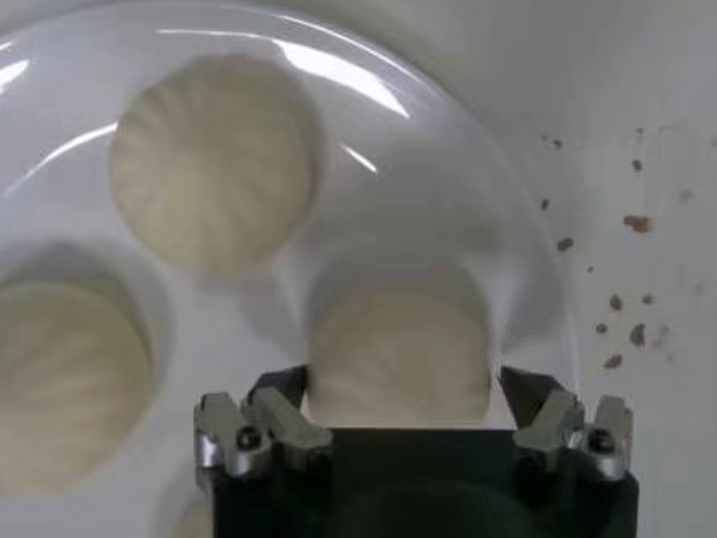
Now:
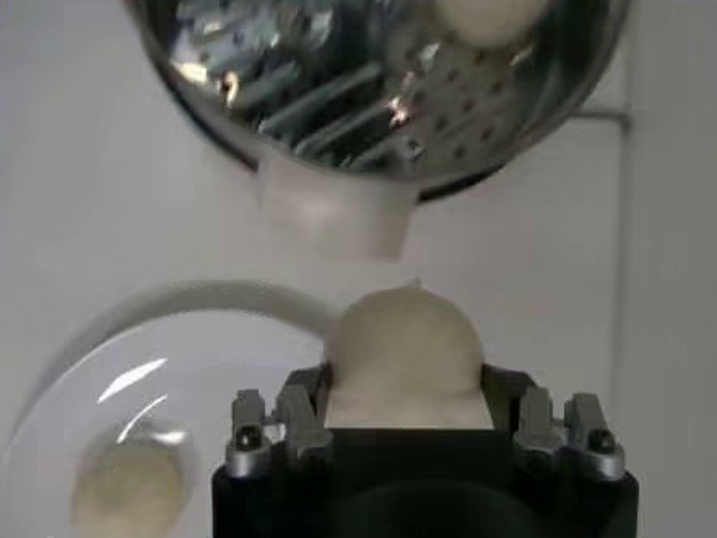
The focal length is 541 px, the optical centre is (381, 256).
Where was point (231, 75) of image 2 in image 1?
out of view
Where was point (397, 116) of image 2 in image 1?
out of view
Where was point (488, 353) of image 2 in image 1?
[672, 81]
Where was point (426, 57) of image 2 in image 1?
out of view
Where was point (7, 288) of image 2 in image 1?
out of view
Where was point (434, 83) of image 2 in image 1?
out of view
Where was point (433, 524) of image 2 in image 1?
on the gripper
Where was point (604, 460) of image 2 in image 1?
on the gripper
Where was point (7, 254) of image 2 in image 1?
out of view
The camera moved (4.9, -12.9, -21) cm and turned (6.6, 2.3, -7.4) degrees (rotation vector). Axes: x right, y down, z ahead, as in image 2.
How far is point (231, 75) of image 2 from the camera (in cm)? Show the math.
Same point in image 1: out of view, so can't triangulate
Depth ≈ 33.3 cm
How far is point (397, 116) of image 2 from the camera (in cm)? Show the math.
Same point in image 1: out of view, so can't triangulate
Depth ≈ 35.4 cm
